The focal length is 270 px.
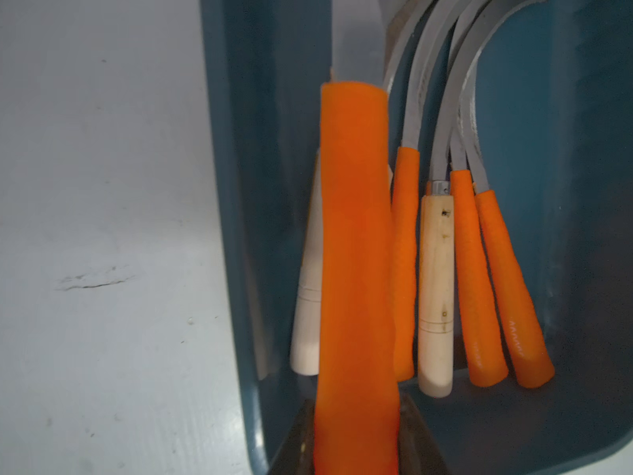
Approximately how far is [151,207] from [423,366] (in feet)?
0.636

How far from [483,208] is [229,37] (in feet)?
0.579

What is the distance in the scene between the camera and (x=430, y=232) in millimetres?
169

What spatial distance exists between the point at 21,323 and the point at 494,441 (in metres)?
0.282

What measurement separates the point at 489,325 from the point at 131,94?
26.2 centimetres

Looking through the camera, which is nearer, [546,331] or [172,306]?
[172,306]

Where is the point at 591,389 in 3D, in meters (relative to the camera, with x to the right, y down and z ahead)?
(0.192, 0.099, 0.174)

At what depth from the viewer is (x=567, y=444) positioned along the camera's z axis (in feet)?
0.495

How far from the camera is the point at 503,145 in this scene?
19.2 cm

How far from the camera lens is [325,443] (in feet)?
0.249

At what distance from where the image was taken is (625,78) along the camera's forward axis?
168 millimetres

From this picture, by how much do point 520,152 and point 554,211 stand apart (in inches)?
2.12

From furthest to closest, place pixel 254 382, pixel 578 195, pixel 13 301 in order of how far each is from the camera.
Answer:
pixel 578 195 → pixel 13 301 → pixel 254 382

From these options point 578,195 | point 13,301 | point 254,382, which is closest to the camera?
point 254,382

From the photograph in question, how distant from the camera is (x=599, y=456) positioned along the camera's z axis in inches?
5.75

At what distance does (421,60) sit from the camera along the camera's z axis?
0.549ft

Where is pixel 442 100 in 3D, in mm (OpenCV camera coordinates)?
(84, -84, 173)

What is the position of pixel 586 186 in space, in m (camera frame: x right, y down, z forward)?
(0.201, -0.036, 0.189)

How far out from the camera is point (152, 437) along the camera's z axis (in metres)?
0.172

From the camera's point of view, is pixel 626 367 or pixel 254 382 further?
pixel 626 367

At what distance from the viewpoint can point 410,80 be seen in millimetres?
167

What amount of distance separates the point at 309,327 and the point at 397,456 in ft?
0.267

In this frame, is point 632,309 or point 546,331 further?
point 546,331
